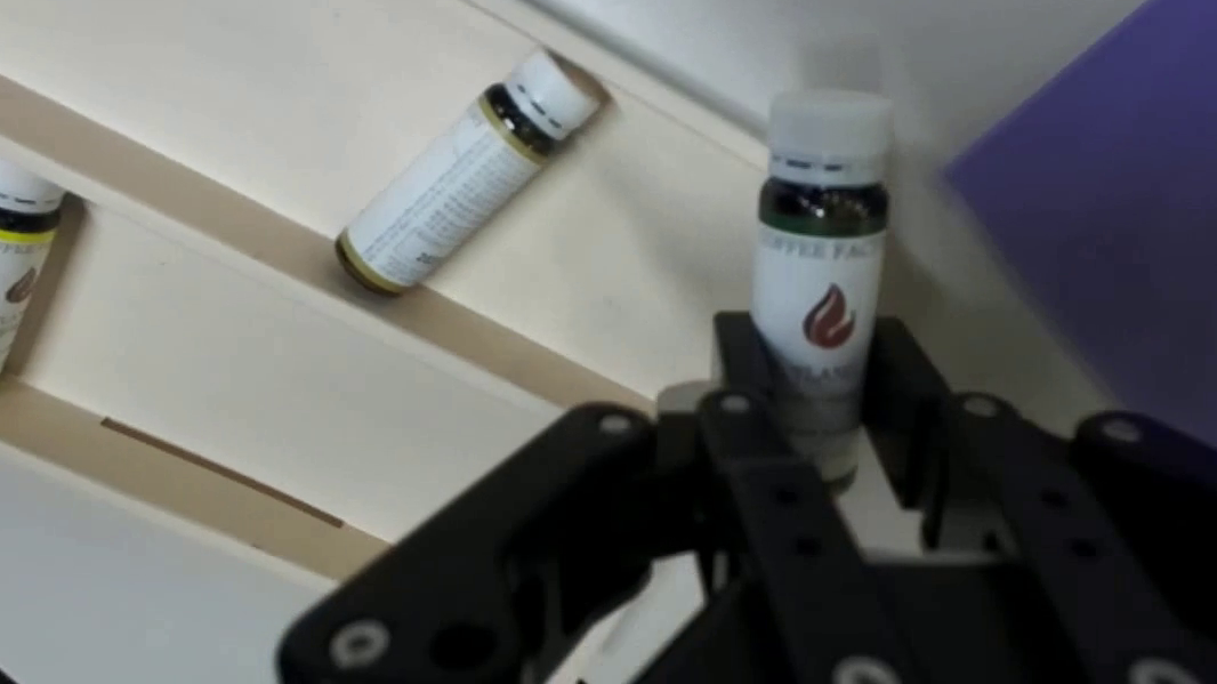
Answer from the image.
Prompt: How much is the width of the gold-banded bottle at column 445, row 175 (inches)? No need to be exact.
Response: roughly 1 inch

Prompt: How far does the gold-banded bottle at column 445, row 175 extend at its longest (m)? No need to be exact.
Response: It measures roughly 0.08 metres.

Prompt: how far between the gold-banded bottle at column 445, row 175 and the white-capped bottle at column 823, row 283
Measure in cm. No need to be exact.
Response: Straight line: 11 centimetres.

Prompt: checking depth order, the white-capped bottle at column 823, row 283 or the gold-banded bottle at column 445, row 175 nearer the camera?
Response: The white-capped bottle, it seems.

